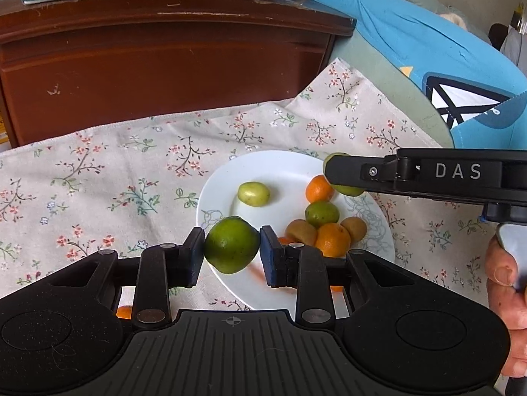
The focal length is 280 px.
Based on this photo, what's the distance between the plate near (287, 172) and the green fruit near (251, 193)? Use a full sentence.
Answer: Going straight from the plate near (287, 172) to the green fruit near (251, 193) covers 71 millimetres.
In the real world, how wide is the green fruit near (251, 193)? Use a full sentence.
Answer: The real width of the green fruit near (251, 193) is roughly 31 millimetres.
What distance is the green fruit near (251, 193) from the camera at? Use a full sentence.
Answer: The green fruit near (251, 193) is at a depth of 263 millimetres.
